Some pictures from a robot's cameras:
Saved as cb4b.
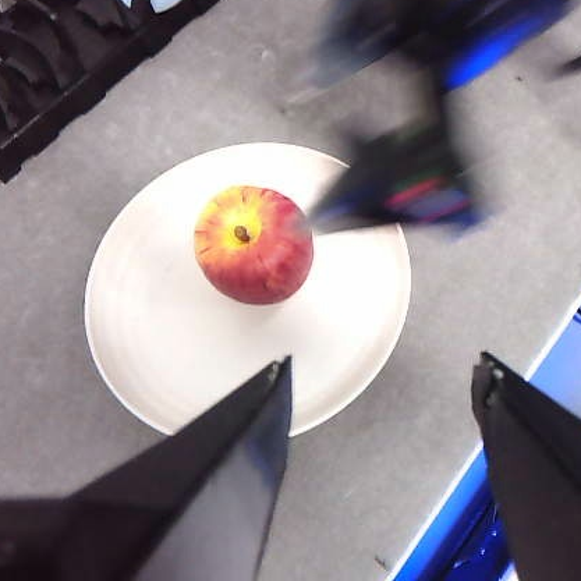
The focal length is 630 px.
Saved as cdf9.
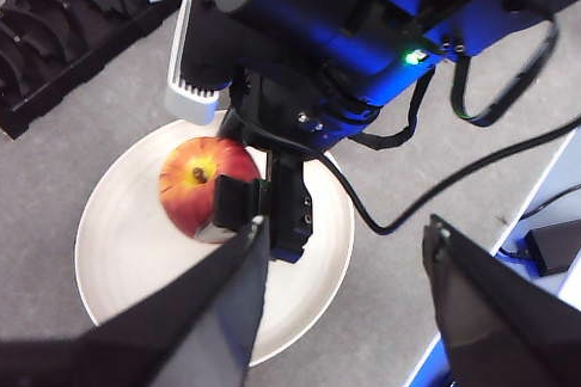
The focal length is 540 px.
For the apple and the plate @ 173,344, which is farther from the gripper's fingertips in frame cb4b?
plate
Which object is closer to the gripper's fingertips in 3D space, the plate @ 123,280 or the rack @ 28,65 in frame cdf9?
plate
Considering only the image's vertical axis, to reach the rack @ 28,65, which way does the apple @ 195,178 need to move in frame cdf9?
up
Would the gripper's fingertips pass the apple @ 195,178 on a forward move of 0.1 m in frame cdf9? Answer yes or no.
No.
